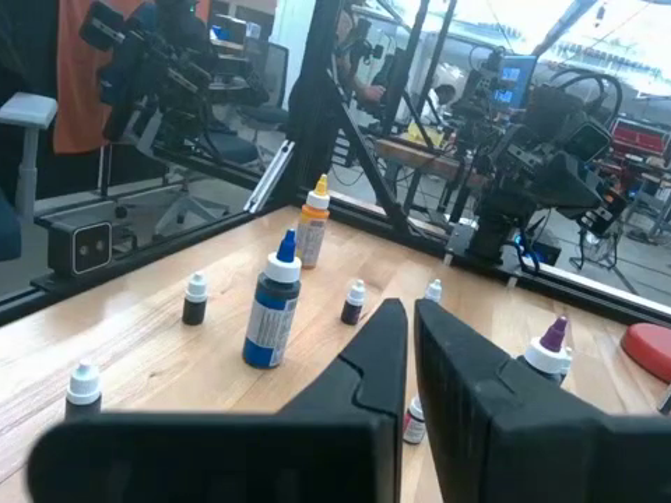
From the camera's point of view, which is nearer: the spot at pixel <450, 284> or the spot at pixel <190, 333>?
a: the spot at pixel <190, 333> b: the spot at pixel <450, 284>
a
depth from camera for the spot at pixel <150, 358>
a: 0.247 metres b: 0.362 metres
b
Quick one: the spot at pixel <633, 53> or the spot at pixel <52, 261>, which is farther out from the camera?
a: the spot at pixel <52, 261> b: the spot at pixel <633, 53>
b
the depth at the spot at pixel <344, 81>?
a: 1.103 metres b: 1.581 metres c: 0.537 metres d: 0.770 metres
d
Tell me the distance from the camera to the spot at pixel <647, 91>.
a: 4.148 metres b: 2.307 metres
a
